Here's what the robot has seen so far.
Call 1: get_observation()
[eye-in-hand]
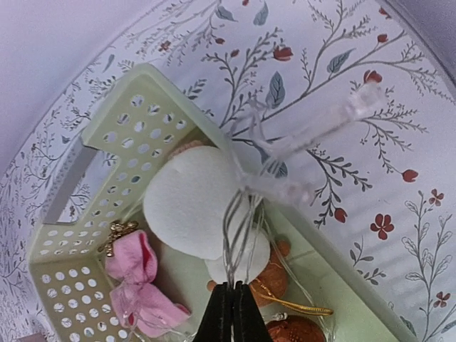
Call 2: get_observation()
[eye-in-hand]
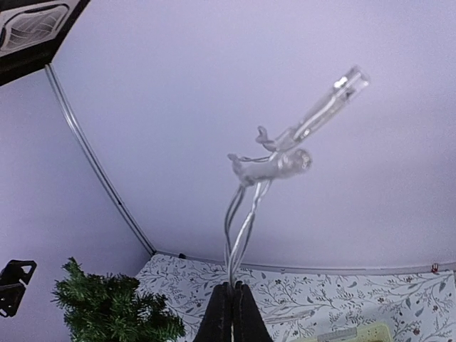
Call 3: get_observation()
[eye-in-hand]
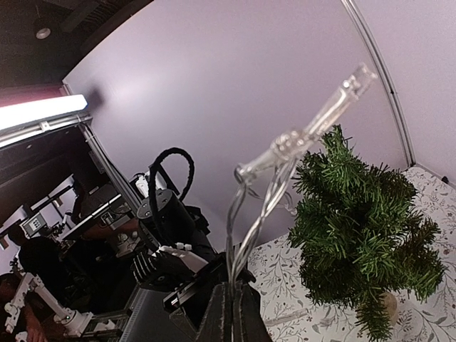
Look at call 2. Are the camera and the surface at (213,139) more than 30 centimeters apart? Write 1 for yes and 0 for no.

1

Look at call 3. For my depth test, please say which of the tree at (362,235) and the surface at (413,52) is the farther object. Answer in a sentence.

The surface at (413,52) is farther.

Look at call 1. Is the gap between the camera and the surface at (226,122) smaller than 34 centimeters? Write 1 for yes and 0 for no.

1

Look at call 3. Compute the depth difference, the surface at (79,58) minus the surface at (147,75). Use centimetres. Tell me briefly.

Roughly 174.0 centimeters.

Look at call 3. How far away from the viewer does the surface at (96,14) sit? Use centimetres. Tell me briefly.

218.2 centimeters from the camera.

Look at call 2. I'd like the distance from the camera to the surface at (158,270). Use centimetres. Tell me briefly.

Depth: 90.3 centimeters.

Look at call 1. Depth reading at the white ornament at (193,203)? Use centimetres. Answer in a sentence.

I'd say 15.8 centimeters.

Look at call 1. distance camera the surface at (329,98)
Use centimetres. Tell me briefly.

Roughly 16.1 centimeters from the viewpoint.

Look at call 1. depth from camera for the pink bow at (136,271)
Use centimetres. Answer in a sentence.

I'd estimate 17.9 centimeters.

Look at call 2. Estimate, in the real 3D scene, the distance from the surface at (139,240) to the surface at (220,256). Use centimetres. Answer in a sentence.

My estimate is 43.1 centimeters.

